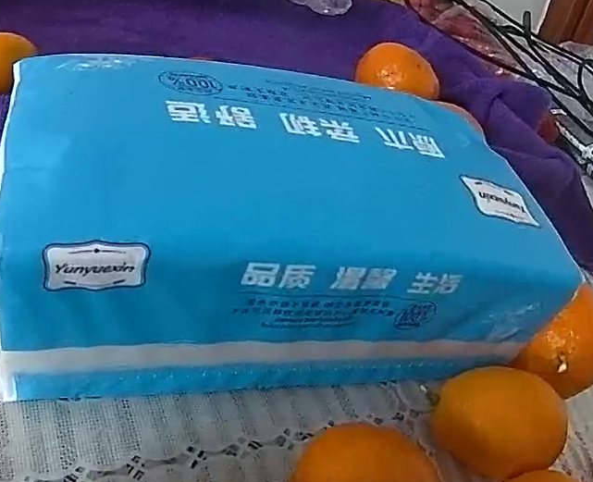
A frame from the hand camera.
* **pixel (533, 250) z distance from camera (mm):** 148
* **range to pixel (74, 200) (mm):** 102
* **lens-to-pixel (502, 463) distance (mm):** 140
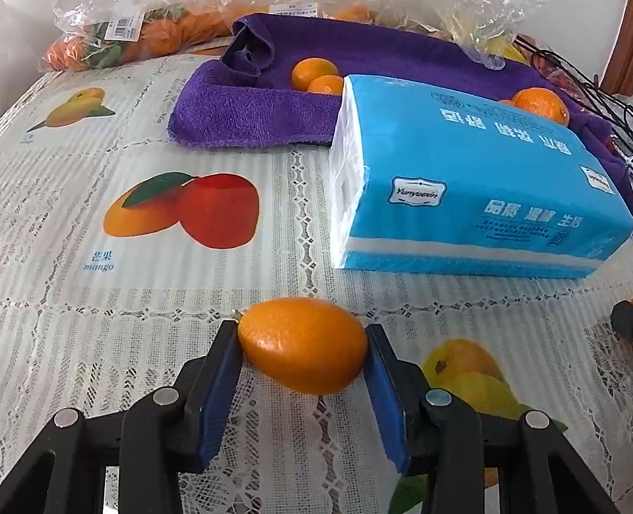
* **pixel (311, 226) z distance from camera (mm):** 164
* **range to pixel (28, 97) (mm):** 240
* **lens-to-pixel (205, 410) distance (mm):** 71
